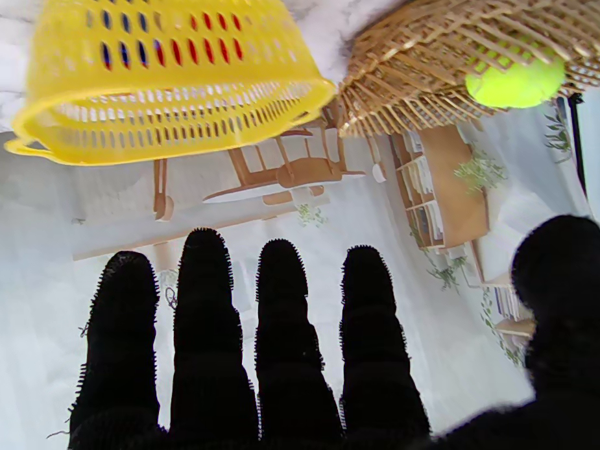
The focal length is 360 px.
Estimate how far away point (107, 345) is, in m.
0.10
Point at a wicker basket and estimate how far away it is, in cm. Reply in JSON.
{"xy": [588, 23], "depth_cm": 23.2}
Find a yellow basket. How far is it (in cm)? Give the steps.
Position in the image: (175, 74)
Edges: (28, 74), (320, 74)
Span in the image = 320 - 28 = 292 px
Actual span ~ 12.9 cm
Depth = focal length * actual span / span in the image = 360 * 12.9 / 292 = 15.9 cm
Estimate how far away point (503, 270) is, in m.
1.08
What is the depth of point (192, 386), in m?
0.09
